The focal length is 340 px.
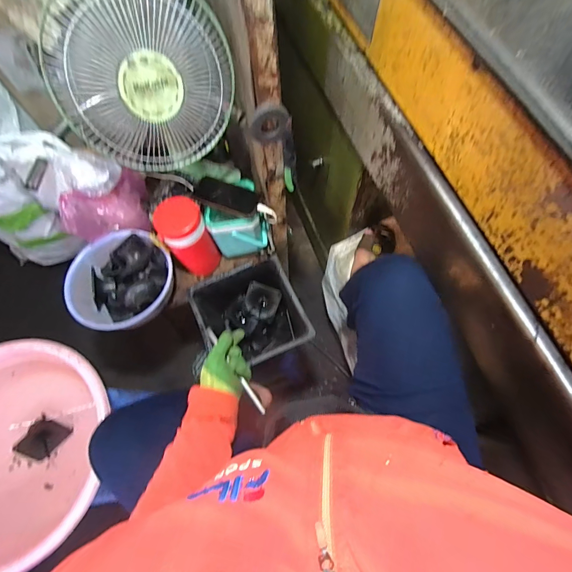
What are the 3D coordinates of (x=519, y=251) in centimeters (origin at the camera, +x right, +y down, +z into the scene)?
(28.6, -4.2, 41.6)

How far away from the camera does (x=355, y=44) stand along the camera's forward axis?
640 millimetres

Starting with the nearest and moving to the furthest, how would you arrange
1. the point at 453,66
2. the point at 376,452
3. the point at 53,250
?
the point at 376,452
the point at 453,66
the point at 53,250

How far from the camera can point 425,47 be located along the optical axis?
476mm

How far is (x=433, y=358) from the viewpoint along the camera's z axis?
0.48 metres

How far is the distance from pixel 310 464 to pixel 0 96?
1.18m

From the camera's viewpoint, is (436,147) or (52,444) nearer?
(436,147)

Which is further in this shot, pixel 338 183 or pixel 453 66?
pixel 338 183

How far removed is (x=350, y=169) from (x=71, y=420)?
2.923ft

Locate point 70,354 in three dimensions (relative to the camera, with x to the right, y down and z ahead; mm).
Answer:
(-465, 150, 724)

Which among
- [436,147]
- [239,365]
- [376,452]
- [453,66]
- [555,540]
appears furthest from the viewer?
[239,365]

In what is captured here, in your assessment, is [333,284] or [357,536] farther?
[333,284]

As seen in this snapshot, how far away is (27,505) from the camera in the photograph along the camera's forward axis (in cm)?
71.3

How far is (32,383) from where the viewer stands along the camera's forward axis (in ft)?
2.54

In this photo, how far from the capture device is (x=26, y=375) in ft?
2.56

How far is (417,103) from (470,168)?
148mm

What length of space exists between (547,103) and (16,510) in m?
1.12

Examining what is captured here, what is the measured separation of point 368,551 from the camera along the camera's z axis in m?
0.21

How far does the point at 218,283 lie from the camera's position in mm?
841

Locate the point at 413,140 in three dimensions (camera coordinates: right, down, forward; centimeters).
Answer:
(20.7, -23.5, 55.6)

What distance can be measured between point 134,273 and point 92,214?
0.19m

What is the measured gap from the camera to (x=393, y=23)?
0.52 m

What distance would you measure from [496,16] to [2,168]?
115.1 centimetres
